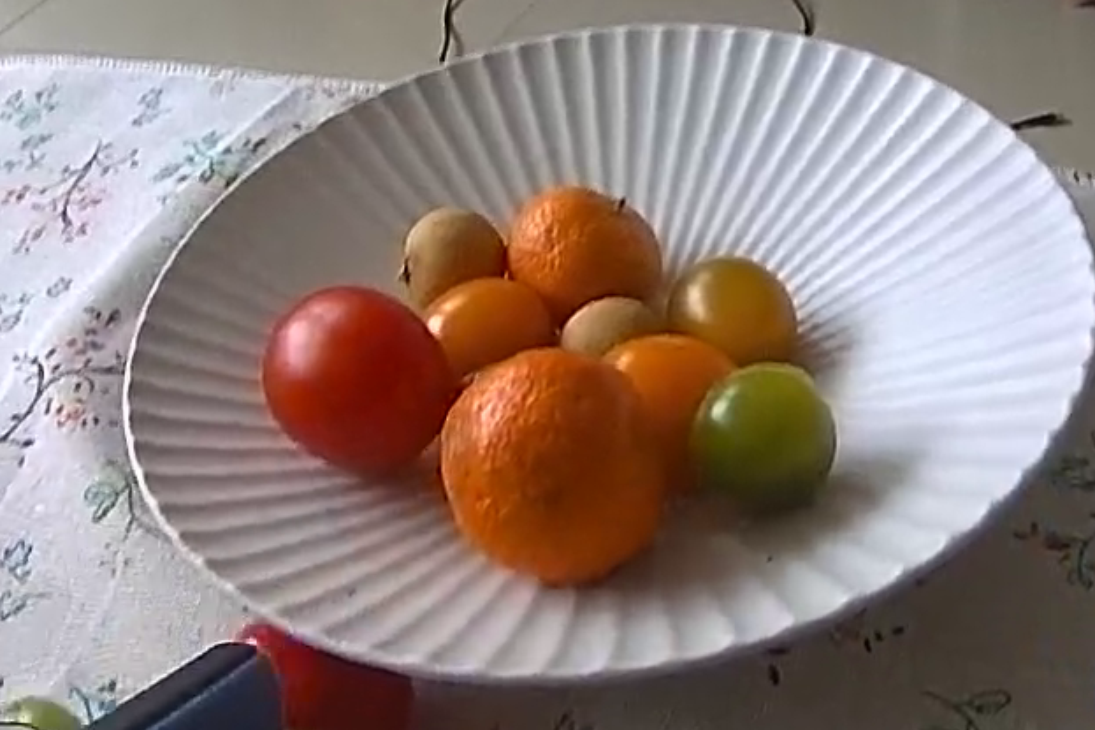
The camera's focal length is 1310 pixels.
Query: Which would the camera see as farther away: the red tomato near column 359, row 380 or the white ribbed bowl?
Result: The white ribbed bowl
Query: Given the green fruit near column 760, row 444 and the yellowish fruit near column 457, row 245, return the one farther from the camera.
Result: The yellowish fruit
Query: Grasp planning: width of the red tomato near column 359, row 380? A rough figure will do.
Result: 4 centimetres
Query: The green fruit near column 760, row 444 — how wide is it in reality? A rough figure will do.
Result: 3 centimetres
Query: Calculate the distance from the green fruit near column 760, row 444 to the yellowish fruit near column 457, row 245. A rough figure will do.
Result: 10 centimetres
